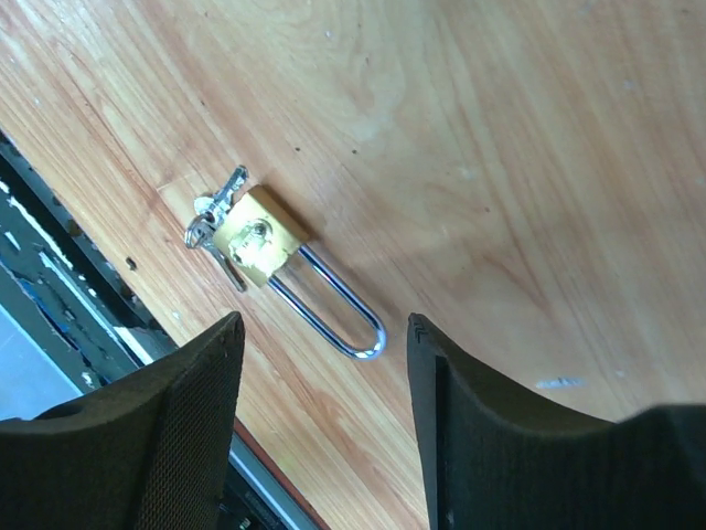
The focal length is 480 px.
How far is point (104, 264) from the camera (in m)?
0.262
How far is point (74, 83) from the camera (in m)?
0.181
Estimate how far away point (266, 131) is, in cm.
15.2
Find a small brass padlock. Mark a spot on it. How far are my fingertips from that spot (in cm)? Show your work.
Where the fingertips would meet: at (327, 324), depth ~ 14.9 cm
Small brass padlock: at (248, 232), depth ~ 16.7 cm
Ahead = object depth - fingertip depth = 16.7 - 14.9 = 1.8 cm
Right of the fingertips ~ -2.8 cm
Down from the fingertips ~ -3.0 cm
Total distance = sqrt(ahead**2 + right**2 + down**2) = sqrt(1.8**2 + (-2.8)**2 + (-3.0)**2) = 4.5 cm
